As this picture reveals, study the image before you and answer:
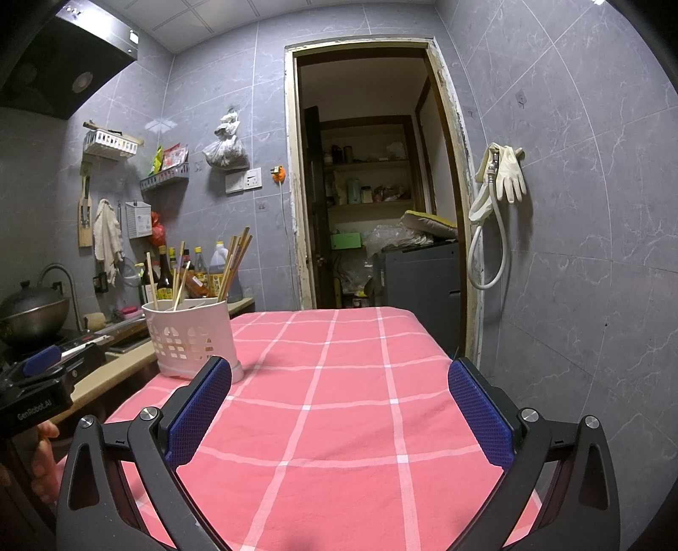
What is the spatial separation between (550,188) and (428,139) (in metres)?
1.502

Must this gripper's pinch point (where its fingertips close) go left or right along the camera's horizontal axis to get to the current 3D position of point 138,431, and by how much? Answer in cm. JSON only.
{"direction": "left", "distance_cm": 6.2}

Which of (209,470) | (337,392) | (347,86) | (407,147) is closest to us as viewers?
(209,470)

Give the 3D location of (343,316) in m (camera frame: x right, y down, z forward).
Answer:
(0.017, 0.082, 0.632)

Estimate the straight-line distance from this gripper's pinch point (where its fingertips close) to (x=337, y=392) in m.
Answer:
0.222

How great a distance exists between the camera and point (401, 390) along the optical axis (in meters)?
0.306

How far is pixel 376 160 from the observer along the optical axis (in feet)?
6.950

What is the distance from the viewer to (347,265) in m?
2.279

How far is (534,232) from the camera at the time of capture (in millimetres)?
671

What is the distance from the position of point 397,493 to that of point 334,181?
2318mm

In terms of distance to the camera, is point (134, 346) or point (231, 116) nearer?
point (134, 346)

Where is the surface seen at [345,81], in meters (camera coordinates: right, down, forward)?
(0.076, -1.605, 1.620)

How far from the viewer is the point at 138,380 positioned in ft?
1.343

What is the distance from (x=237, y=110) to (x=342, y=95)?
1344mm

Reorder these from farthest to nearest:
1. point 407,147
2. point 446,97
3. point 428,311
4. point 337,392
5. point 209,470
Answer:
point 407,147 > point 428,311 > point 446,97 > point 337,392 > point 209,470

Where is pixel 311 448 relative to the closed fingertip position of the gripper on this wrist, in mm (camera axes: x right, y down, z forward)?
(-26, 124, 86)

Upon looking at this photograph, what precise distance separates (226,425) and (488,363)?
1127 mm

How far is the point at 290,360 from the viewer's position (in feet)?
1.408

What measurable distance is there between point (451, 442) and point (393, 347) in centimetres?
25.2

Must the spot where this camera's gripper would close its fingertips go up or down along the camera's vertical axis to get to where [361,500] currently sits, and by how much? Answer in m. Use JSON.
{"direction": "down", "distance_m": 0.130}

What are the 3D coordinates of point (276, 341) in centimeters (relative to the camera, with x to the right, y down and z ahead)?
(-11.9, 11.7, 50.3)

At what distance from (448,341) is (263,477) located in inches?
56.15

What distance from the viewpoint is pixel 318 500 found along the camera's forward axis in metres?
0.151

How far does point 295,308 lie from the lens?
1.071 metres

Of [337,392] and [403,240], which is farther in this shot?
[403,240]

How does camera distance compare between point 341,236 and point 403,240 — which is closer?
point 403,240

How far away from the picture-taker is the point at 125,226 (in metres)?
0.856
